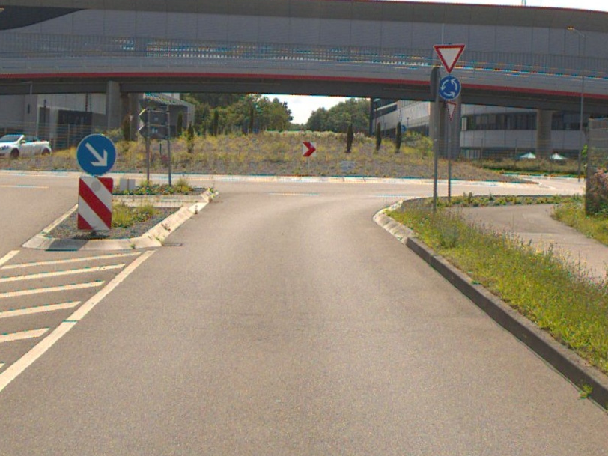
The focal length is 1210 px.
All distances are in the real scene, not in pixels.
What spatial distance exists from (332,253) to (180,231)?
4.18 m

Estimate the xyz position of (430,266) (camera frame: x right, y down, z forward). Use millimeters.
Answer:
(1584, 463, 15244)

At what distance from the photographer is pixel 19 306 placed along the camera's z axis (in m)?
11.2

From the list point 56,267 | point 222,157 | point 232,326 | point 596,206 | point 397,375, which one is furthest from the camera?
point 222,157

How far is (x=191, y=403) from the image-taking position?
713 cm

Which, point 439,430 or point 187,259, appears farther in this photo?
point 187,259

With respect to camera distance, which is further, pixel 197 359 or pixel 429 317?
pixel 429 317

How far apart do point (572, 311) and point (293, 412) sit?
137 inches

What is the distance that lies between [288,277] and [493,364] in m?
5.67

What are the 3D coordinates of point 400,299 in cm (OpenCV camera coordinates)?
(97, 68, 1212)

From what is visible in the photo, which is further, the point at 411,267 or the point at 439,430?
the point at 411,267

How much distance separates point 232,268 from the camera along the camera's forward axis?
581 inches

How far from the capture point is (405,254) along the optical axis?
16820 mm

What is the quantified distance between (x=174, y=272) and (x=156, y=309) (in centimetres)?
320

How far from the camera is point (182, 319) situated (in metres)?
10.8

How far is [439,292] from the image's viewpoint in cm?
1281

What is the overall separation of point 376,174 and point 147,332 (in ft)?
114

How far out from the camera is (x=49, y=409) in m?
6.98

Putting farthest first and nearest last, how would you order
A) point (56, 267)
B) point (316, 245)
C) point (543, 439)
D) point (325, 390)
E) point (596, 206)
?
point (596, 206)
point (316, 245)
point (56, 267)
point (325, 390)
point (543, 439)

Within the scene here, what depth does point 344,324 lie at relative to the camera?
408 inches

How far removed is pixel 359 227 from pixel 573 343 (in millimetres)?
13559

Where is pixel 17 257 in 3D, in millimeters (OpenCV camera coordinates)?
(-3756, 370, 15902)

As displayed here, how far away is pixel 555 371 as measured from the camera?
27.8ft
